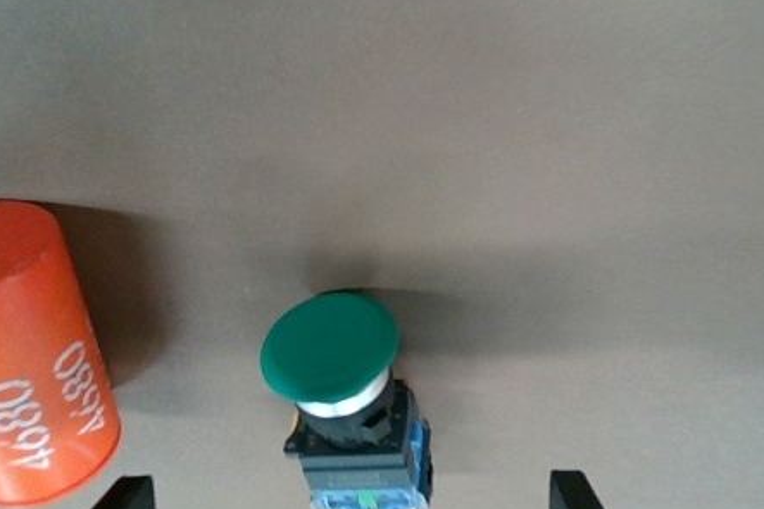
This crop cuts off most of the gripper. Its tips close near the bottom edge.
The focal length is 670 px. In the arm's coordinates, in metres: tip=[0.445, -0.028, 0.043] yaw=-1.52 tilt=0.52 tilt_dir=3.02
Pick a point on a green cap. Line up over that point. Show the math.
Green cap: pixel (330, 347)
Where the gripper would land: (370, 404)
Error right in the picture ≈ -0.010 m
Error up in the picture ≈ 0.016 m
Picture right, in the arm's axes = (cos(yaw), sin(yaw)) = (cos(-1.52), sin(-1.52)) = (0.051, -0.999)
Picture up, in the arm's axes = (-sin(yaw), cos(yaw)) = (0.999, 0.051)
Move = error right × picture right + error up × picture up = -0.010 × (0.051, -0.999) + 0.016 × (0.999, 0.051) = (0.015, 0.011) m
Target = tip + move = (0.445, -0.028) + (0.015, 0.011) = (0.460, -0.017) m
Distance to move = √(0.015² + 0.011²) = 0.019 m
Lined up to begin with (within 0.02 m)? 0.019 < 0.02, so yes
